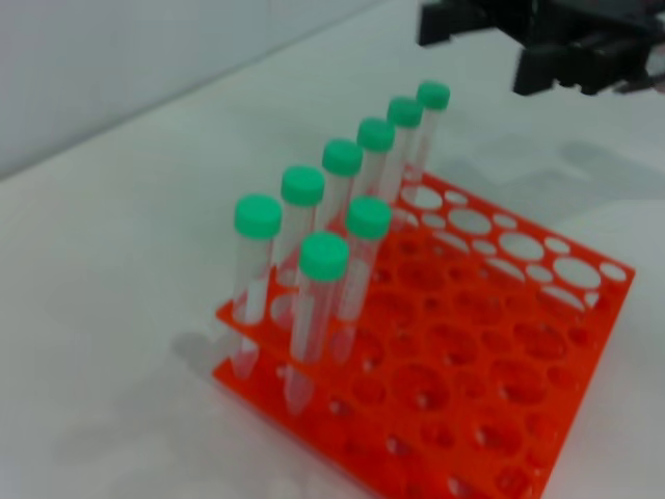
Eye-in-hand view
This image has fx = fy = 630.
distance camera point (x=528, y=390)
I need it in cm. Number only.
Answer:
31.7
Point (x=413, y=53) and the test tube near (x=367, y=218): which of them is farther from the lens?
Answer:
point (x=413, y=53)
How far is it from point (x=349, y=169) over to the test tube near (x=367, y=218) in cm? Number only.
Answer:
5.0
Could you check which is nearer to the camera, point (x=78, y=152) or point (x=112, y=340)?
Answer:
point (x=112, y=340)
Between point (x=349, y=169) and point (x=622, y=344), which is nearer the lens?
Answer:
point (x=349, y=169)
